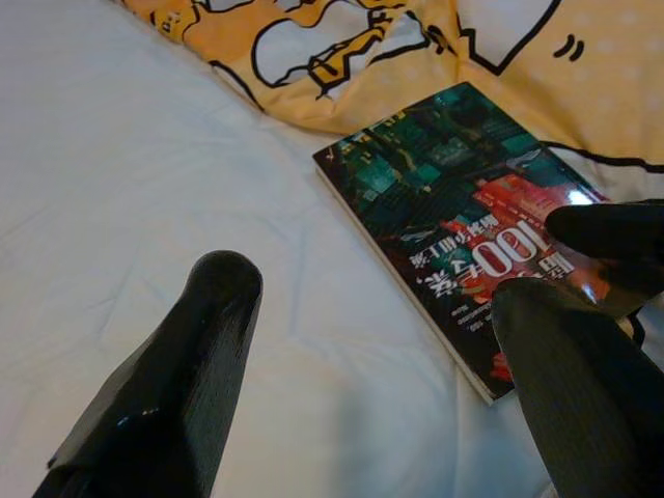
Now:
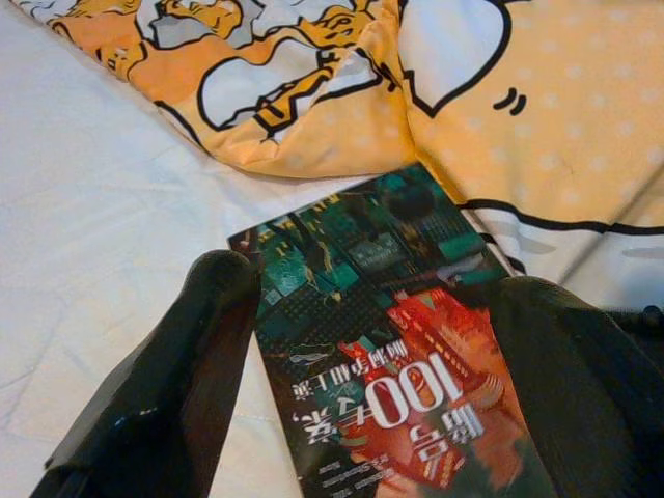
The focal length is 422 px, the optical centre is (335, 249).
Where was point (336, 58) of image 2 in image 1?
[388, 18]
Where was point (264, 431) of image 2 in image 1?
[327, 349]
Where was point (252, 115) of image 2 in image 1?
[306, 73]
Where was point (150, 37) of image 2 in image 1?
[202, 1]
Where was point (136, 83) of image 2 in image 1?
[191, 44]
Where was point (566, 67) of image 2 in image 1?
[625, 18]
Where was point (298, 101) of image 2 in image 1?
[351, 59]
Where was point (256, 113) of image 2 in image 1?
[310, 71]
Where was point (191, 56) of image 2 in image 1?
[242, 18]
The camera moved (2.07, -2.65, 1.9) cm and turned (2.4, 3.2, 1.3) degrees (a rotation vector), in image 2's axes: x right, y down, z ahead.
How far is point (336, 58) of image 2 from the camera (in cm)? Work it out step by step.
Same point in image 1: (388, 18)
Lens distortion: small
Without the rotation = (388, 18) rotated by (-2.4, -3.2, -1.3) degrees = (358, 41)
Parallax in x = 358 − 336 = 22 px
Pixels from centre = 358 − 335 = 23 px
Depth = (focal length × move right − pixels from centre × move ahead) / parallax = (422 × 2.07 − 23 × 1.9) / 22 = (873.54 − 43.7) / 22 = 829.84 / 22 = 37.7 cm
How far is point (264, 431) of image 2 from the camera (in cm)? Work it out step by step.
Same point in image 1: (327, 349)
Lens distortion: small
Without the rotation = (327, 349) rotated by (-2.4, -3.2, -1.3) degrees = (306, 369)
Parallax in y = 369 − 431 = -62 px
Pixels from centre = 369 − 249 = 120 px
Depth = (focal length × move down − pixels from centre × move ahead) / parallax = (422 × (-2.65) − 120 × 1.9) / (-62) = (-1118.3 − 228) / (-62) = -1346.3 / (-62) = 21.7 cm
